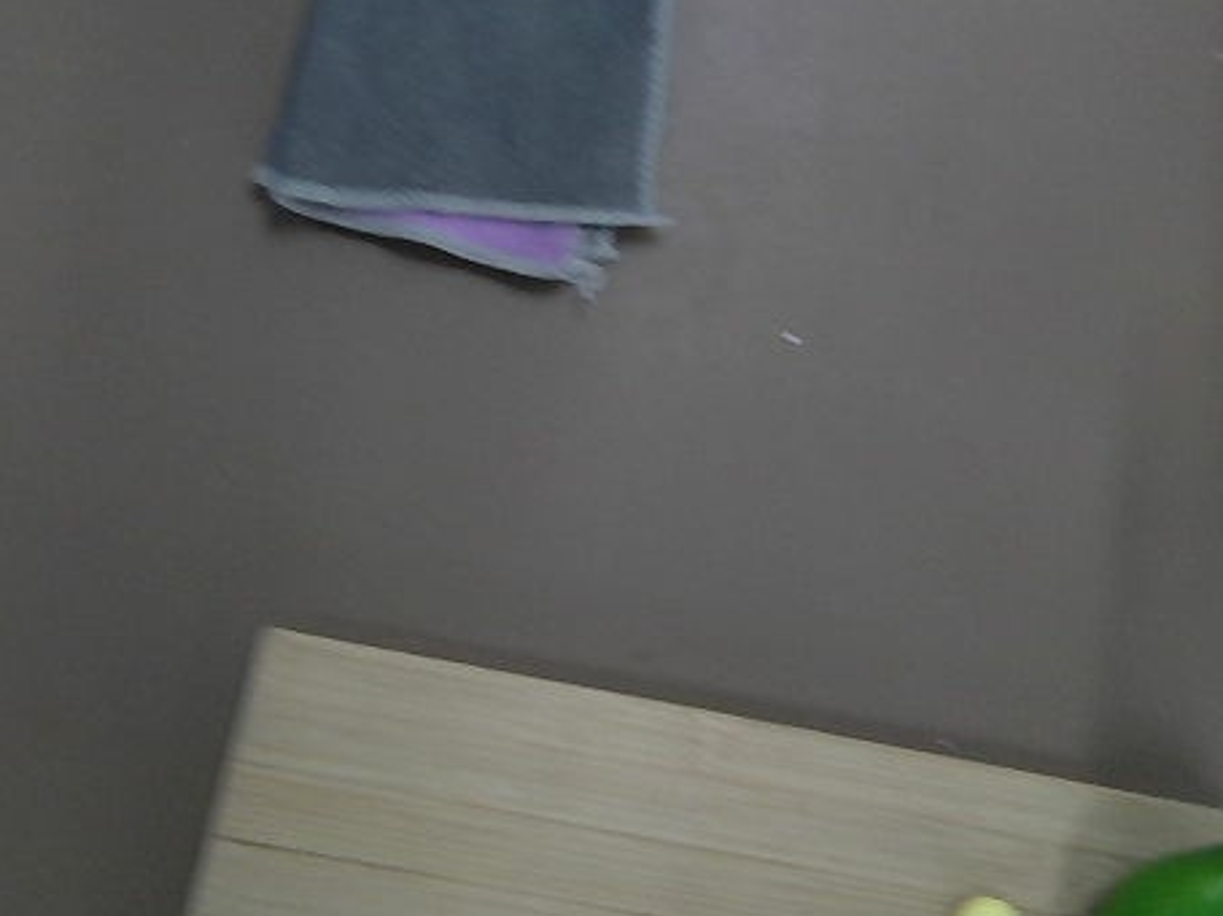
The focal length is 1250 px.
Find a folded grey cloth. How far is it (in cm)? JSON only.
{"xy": [475, 74], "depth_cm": 43.3}
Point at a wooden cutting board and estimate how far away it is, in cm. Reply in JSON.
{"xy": [639, 895], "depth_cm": 38.3}
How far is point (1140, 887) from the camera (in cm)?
37.0
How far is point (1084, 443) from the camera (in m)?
0.441
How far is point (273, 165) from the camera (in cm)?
41.8
